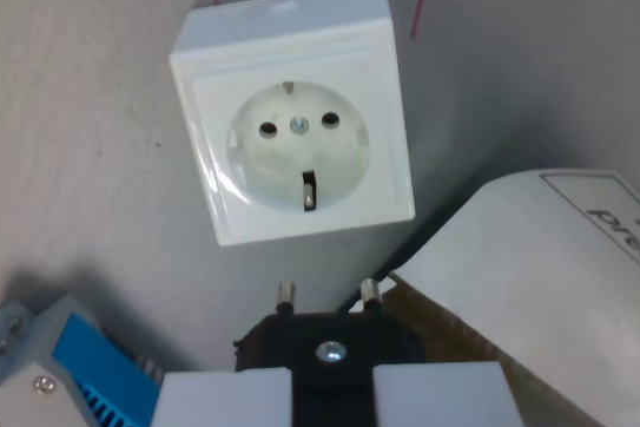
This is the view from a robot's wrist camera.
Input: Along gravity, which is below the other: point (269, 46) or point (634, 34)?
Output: point (634, 34)
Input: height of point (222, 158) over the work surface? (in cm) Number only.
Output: 5.1
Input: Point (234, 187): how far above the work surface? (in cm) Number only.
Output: 5.1
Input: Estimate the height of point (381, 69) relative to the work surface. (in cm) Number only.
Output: 5.0
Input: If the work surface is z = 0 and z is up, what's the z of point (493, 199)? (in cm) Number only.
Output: 1.5
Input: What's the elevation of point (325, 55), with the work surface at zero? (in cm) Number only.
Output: 5.0
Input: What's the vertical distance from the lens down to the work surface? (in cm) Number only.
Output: 23.5
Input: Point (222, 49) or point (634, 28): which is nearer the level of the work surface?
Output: point (634, 28)
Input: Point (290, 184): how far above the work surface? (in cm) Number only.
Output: 3.9
